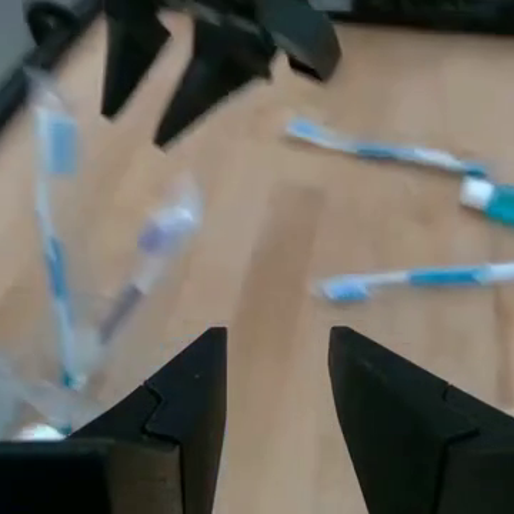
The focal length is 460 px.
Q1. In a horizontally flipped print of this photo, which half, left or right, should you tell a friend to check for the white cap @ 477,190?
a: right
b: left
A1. b

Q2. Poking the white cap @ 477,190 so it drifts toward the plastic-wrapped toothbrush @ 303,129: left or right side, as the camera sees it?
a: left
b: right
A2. b

